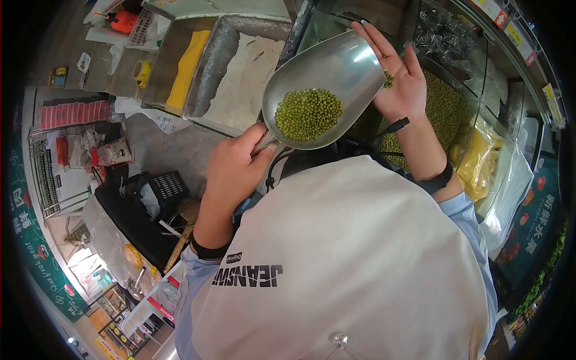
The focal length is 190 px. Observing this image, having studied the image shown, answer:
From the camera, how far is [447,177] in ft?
0.656

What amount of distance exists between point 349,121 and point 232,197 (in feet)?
0.597

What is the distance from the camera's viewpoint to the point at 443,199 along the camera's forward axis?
20.3cm

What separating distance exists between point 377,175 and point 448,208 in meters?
0.151

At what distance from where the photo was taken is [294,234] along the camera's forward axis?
0.150 m

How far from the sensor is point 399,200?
0.148m

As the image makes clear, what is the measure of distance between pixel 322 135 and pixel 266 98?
9.4cm

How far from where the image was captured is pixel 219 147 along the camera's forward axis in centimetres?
20.7

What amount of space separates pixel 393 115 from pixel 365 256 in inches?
7.00

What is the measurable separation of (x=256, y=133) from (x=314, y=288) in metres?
0.176

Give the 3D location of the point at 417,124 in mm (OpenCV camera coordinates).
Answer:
(169, -62, 199)

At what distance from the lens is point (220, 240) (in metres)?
0.223

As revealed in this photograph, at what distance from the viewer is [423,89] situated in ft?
0.586

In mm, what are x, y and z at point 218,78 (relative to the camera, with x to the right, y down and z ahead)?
(-287, -368, 634)

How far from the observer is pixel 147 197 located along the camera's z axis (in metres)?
1.272

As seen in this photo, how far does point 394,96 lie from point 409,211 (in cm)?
15.1

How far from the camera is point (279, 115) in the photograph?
25.1 centimetres

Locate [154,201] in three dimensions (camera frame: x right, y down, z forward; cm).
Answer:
(-117.7, 26.1, 127.2)
